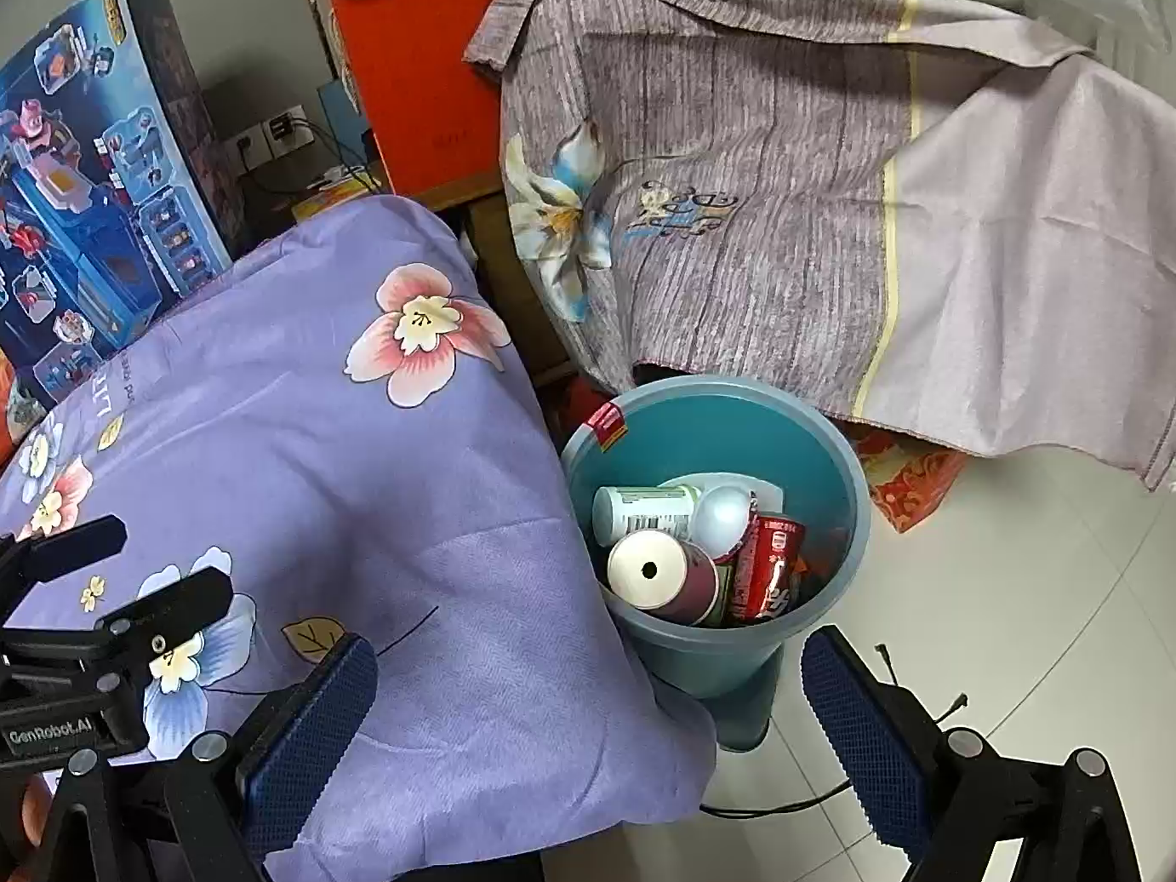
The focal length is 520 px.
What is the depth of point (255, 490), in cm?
33.7
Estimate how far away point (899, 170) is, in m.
0.374
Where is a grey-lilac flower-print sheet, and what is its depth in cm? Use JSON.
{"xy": [853, 197], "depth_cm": 41.1}
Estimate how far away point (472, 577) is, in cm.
26.9
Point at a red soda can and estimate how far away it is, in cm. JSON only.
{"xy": [768, 572], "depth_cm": 39.3}
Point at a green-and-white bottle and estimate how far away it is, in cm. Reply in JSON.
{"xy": [649, 512], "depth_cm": 41.6}
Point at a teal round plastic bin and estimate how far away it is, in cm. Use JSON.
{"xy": [841, 470], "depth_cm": 36.7}
